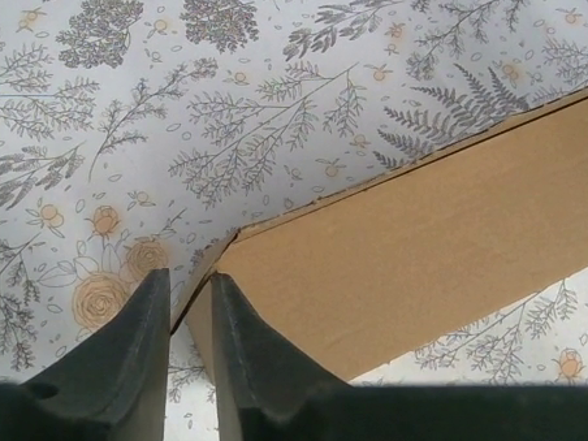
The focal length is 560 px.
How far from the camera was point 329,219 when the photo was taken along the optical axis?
0.208 metres

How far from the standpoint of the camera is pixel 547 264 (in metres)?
0.225

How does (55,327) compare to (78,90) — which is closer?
(55,327)

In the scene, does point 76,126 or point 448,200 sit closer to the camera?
point 448,200

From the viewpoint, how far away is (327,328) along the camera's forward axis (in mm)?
201

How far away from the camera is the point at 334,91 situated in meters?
0.430

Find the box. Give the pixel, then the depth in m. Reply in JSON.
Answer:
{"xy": [493, 193], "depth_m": 0.225}

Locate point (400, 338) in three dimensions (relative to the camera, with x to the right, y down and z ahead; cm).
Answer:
(3.6, 4.2, 20.8)

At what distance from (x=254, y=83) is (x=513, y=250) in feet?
0.818

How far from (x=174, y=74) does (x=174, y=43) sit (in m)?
0.026

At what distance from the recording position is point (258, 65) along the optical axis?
420 mm

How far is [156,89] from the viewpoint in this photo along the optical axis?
1.302 feet

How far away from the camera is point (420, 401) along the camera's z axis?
0.117 ft

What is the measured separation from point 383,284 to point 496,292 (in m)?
0.042

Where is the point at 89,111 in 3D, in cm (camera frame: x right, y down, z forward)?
(-14.6, -7.8, 38.1)

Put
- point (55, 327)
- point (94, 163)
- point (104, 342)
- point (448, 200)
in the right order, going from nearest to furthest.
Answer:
point (104, 342) → point (448, 200) → point (55, 327) → point (94, 163)

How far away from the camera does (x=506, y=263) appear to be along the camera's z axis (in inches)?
8.70

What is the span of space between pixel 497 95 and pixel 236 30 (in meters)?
0.209
